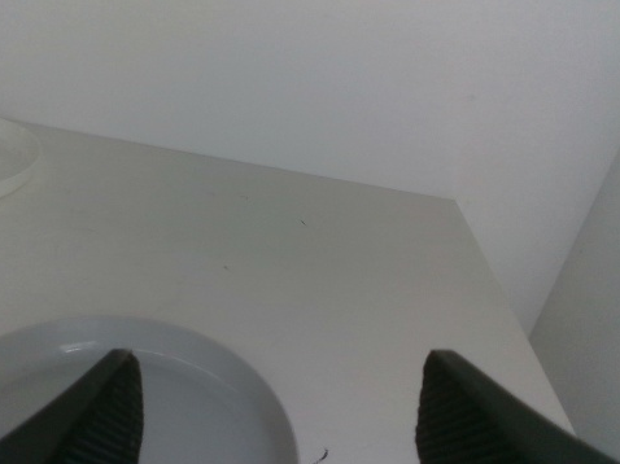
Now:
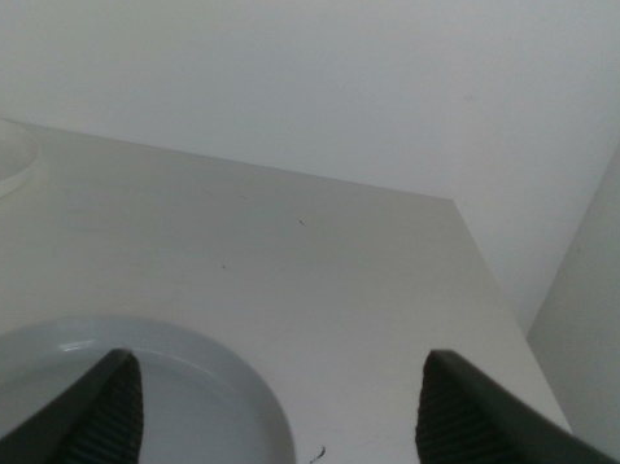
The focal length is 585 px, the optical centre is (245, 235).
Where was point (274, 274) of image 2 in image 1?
[275, 274]
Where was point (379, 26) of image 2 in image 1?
[381, 25]
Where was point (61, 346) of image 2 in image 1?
[62, 347]
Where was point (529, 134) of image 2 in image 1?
[532, 133]
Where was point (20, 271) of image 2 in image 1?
[21, 271]
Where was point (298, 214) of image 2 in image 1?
[300, 214]
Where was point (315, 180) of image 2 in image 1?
[317, 180]
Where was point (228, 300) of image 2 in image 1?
[230, 300]
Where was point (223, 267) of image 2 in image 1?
[225, 267]
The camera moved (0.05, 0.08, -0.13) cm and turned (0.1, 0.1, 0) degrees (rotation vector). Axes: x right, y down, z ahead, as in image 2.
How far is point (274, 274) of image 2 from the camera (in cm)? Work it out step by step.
Match in image 1: (275, 274)
Lens distortion: small
Without the rotation = (275, 274) rotated by (-0.1, -0.1, 0) degrees = (274, 275)
Shift in y = 275 - 274 = 1 px, too small to triangulate
Estimated depth ~ 45.5 cm
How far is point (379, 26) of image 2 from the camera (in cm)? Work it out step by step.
Match in image 1: (381, 25)
Lens distortion: small
Without the rotation = (381, 25) rotated by (-0.1, -0.1, 0) degrees = (380, 26)
Shift in x = 380 - 379 = 1 px, too small to triangulate
Estimated depth ~ 57.2 cm
